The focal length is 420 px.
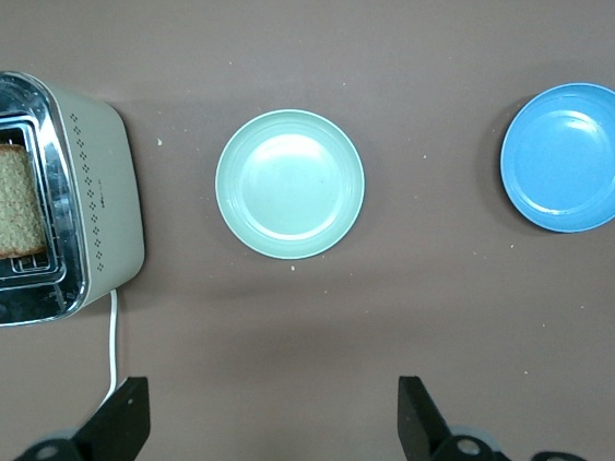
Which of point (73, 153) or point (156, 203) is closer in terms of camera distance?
point (73, 153)

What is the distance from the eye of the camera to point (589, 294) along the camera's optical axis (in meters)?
0.61

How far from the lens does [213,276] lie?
0.60 m

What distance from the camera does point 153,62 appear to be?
56.4 centimetres

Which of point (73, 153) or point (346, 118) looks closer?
point (73, 153)

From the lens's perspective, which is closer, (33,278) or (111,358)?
(33,278)

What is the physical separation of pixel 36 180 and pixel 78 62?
0.801 ft

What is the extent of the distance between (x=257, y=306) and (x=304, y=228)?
0.13 metres

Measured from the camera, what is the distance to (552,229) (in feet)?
1.90

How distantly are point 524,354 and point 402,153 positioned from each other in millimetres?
347

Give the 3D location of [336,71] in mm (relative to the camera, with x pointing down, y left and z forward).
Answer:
(-215, -40, 569)

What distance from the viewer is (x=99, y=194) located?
0.46 meters

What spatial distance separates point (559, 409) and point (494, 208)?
323 mm

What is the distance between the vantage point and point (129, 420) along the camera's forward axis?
0.13 metres

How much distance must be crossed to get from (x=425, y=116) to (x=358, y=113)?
91mm

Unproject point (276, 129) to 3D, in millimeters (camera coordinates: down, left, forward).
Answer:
(-136, 41, 565)

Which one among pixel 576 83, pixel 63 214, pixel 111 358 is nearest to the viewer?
pixel 63 214

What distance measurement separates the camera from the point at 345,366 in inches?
24.56

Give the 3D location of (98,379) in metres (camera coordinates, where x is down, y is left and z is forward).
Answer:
(0.221, 0.309, 0.621)

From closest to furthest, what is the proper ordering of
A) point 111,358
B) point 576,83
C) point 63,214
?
1. point 63,214
2. point 576,83
3. point 111,358

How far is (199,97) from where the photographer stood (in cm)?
57.1

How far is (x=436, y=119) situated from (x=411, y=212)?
0.13 meters

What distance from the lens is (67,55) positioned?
1.840 ft
